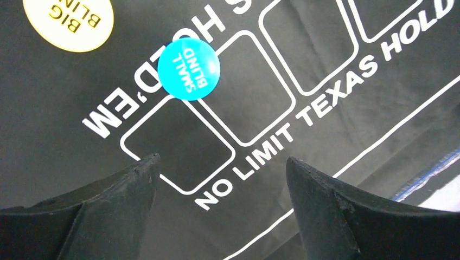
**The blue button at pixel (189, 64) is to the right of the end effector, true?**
No.

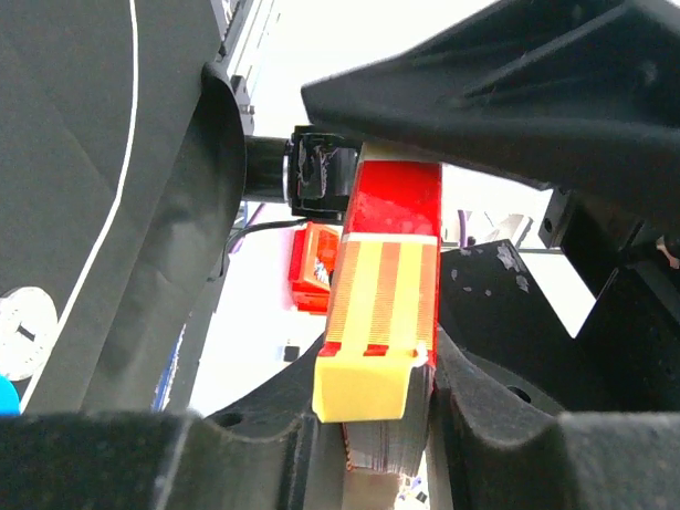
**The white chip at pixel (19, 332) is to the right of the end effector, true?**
No.

